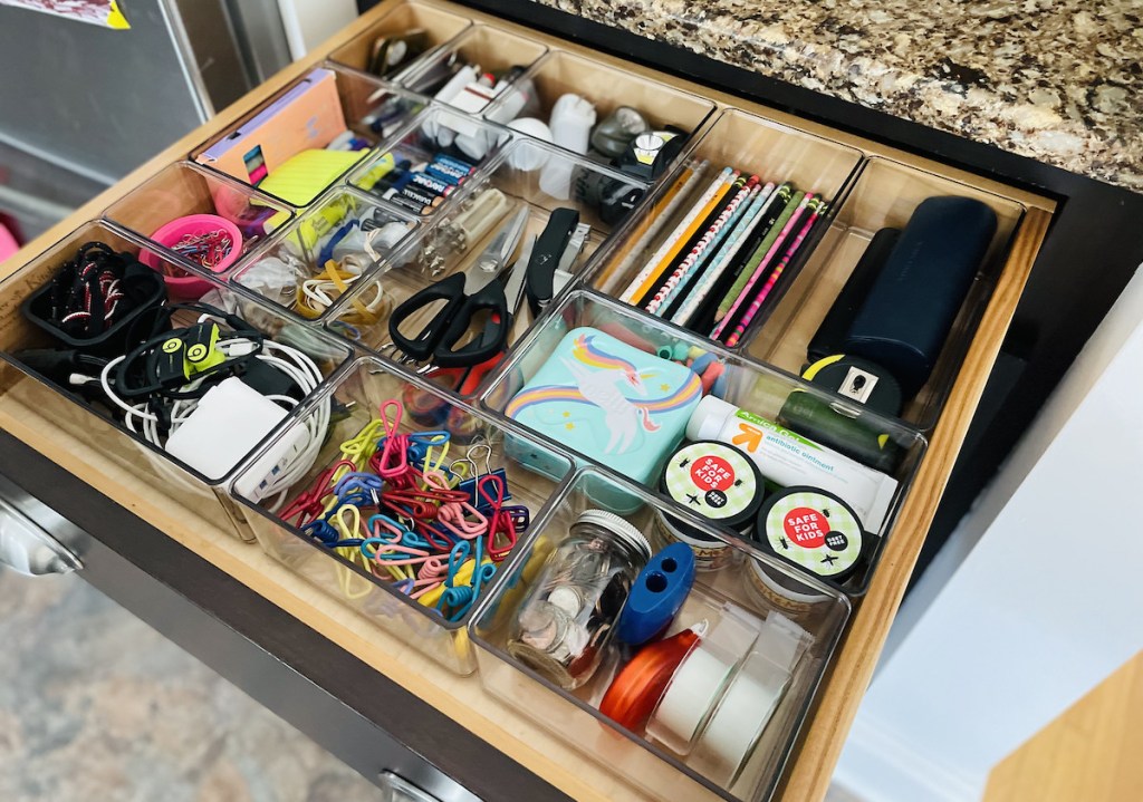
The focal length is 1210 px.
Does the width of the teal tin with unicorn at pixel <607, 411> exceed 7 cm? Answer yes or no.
yes
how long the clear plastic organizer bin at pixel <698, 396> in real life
23.0 cm
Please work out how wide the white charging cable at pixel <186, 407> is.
12.6 cm
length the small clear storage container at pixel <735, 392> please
23.2 cm
